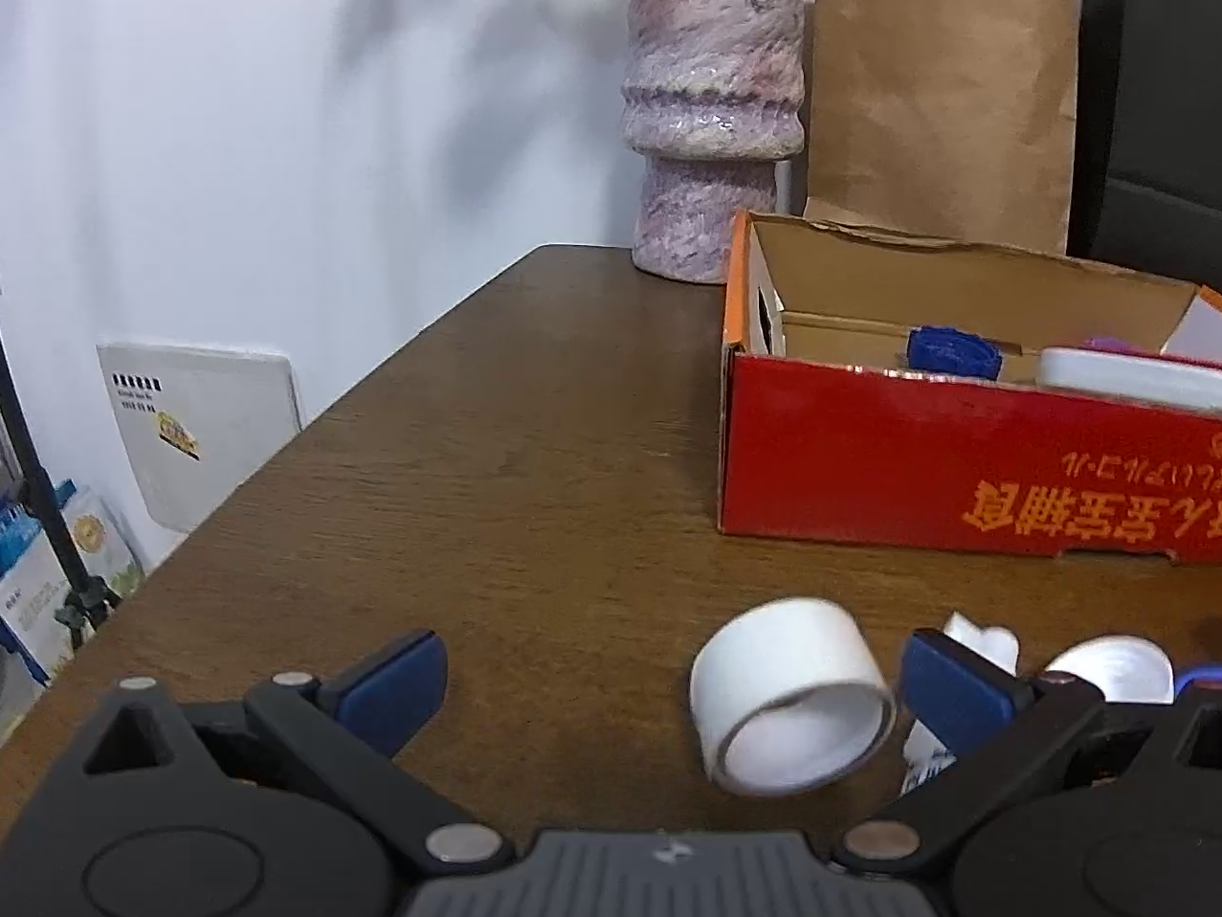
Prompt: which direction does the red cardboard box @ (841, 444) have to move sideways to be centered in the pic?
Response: Left.

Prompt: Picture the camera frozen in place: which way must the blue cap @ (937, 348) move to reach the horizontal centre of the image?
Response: Left.

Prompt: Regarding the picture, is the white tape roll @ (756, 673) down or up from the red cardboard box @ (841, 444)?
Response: Down.

